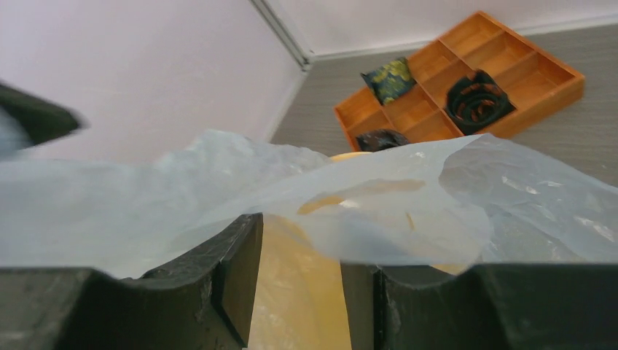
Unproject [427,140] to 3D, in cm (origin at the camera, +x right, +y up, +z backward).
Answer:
(22.7, 7.2, -58.5)

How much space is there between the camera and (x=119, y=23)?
0.642 meters

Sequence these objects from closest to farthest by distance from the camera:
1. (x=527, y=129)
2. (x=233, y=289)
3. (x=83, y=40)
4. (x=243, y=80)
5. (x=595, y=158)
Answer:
(x=233, y=289) → (x=595, y=158) → (x=527, y=129) → (x=83, y=40) → (x=243, y=80)

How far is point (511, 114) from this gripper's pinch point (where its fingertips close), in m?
0.470

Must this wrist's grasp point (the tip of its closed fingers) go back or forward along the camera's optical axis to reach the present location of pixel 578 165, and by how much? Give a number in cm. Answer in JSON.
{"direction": "forward", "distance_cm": 28.5}

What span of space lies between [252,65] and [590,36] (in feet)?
2.384

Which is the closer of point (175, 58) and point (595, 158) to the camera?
point (595, 158)

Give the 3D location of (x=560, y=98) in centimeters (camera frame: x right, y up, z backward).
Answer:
(38.2, 12.1, -46.6)

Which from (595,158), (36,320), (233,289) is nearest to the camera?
(36,320)

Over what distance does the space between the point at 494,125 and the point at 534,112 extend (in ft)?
0.207

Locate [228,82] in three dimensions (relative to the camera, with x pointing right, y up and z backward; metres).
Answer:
(-0.205, 0.257, -0.840)

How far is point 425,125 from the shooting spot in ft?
1.874

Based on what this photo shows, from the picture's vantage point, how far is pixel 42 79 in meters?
0.570

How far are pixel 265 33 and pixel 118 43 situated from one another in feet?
1.302

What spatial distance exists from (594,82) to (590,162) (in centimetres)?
14.3

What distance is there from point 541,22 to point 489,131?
0.282 metres

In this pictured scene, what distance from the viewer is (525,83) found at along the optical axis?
21.01 inches

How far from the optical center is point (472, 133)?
1.614 ft

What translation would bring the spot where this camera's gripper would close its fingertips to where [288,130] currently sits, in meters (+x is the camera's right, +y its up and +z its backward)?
(-0.040, 0.149, -0.698)

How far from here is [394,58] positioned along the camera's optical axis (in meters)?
0.756

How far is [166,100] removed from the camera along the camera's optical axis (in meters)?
0.733

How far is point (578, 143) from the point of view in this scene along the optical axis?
45.0 cm

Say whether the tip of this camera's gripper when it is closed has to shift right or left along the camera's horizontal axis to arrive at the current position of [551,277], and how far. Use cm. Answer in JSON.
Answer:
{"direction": "right", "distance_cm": 3.0}

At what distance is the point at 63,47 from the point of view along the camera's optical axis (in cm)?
58.3

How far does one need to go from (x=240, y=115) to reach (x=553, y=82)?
69.6 cm

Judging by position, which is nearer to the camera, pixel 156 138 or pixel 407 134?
pixel 407 134
